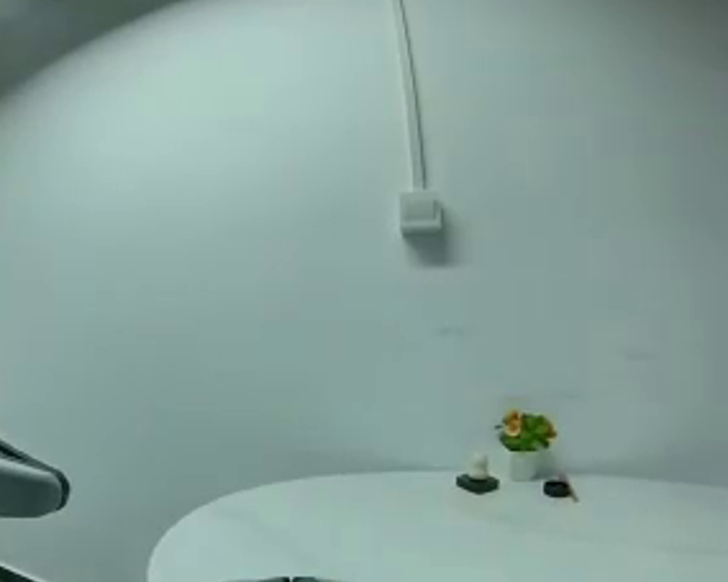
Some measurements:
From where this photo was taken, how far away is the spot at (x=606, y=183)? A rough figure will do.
about 86 cm
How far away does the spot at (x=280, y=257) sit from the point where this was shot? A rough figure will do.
about 93 cm
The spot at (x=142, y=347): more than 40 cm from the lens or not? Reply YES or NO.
YES
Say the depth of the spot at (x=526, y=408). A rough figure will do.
about 82 cm
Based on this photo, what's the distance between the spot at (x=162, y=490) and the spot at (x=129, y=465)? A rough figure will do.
about 14 cm
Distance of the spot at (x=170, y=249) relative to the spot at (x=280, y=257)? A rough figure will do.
about 32 cm
